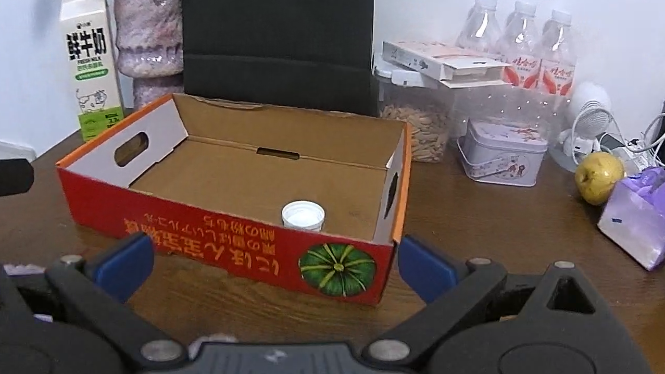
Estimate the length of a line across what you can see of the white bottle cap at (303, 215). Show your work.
True size ≈ 4.1 cm
Opposite edges: (281, 215), (324, 215)
Size in pixels = 324 − 281 = 43 px
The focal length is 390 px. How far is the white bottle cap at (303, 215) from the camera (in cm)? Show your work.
Distance from the camera = focal length × true size ÷ size in pixels = 390 × 4.1 ÷ 43 = 37.2 cm
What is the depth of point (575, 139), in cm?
44.7
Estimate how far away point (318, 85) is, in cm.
47.6
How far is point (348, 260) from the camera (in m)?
0.268
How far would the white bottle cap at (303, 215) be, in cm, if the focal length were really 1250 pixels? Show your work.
Distance from the camera = focal length × true size ÷ size in pixels = 1250 × 4.1 ÷ 43 = 119.2 cm
